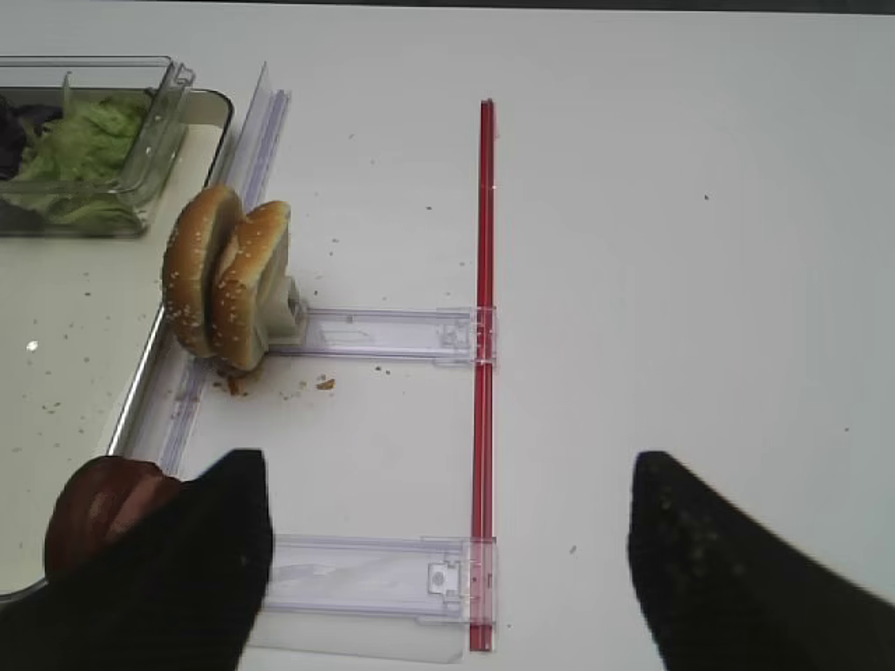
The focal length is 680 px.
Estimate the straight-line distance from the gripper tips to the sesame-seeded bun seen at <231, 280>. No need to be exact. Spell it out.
Two hundred thirty millimetres.

